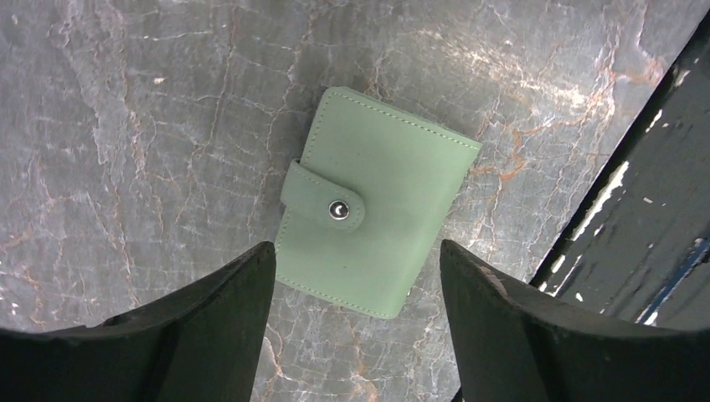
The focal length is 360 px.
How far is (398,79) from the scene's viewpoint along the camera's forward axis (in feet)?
0.572

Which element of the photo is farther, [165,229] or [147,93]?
[165,229]

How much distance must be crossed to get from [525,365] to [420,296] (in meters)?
0.141

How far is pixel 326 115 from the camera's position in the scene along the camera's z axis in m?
0.166

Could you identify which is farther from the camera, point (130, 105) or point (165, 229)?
point (165, 229)

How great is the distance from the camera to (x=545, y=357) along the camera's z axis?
63mm

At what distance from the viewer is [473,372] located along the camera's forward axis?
10.3cm

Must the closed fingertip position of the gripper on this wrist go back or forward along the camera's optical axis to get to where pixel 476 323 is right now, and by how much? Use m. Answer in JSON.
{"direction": "back", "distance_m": 0.049}

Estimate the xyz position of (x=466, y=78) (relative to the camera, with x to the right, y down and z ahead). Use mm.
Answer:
(50, -59, 172)

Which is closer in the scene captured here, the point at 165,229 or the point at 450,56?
the point at 450,56

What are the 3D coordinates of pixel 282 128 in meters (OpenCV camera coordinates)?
(-0.040, -0.038, 0.186)

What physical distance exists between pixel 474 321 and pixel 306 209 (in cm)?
9.9

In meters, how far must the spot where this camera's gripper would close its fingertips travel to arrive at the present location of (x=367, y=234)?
0.030

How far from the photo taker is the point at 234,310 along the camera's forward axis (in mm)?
99

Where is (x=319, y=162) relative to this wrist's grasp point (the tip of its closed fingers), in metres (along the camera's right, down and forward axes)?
(-0.018, -0.037, 0.022)

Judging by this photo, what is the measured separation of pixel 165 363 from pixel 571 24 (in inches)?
7.67

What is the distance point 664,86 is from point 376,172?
140 mm

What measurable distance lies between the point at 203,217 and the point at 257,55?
9.4cm

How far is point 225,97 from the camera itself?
183mm

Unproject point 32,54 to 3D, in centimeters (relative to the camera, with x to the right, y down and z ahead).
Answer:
(-16.8, -7.5, 18.4)

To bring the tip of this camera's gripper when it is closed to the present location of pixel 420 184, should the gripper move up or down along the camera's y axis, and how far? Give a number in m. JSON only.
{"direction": "up", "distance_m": 0.027}

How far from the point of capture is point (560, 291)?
20.3 cm

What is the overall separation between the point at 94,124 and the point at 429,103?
0.178 m

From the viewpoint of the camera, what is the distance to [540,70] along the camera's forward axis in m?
0.168

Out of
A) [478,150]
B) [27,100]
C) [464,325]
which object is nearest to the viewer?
[464,325]

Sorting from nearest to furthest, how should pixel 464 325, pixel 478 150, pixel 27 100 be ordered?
pixel 464 325
pixel 478 150
pixel 27 100

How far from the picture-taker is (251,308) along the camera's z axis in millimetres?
113
